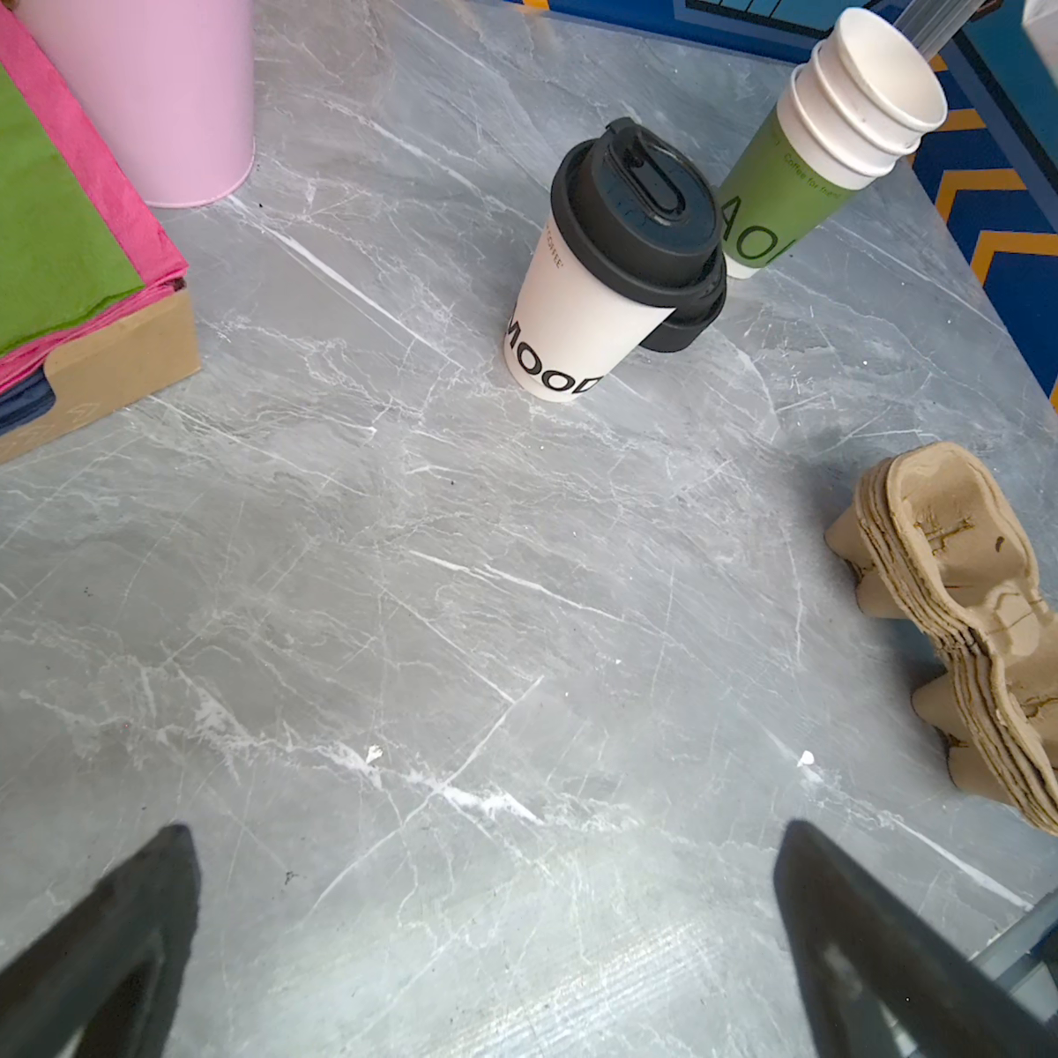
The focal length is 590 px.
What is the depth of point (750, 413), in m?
0.427
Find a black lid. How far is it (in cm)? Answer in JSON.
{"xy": [637, 218], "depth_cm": 26.1}
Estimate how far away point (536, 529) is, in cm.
33.4
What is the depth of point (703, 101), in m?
0.555
